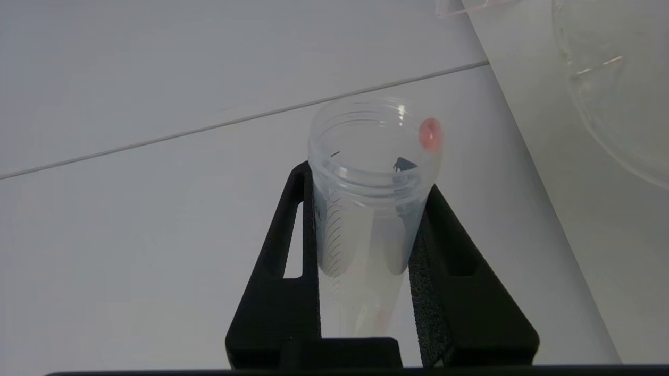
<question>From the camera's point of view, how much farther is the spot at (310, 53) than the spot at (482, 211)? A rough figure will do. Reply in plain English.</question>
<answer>It's 0.08 m deeper.</answer>
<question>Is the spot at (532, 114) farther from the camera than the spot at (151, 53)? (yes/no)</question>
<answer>no</answer>
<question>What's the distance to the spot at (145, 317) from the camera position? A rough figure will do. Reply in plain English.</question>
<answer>0.37 m, roughly.</answer>
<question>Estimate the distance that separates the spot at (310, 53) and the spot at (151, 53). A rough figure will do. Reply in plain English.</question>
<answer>Roughly 0.23 m.</answer>
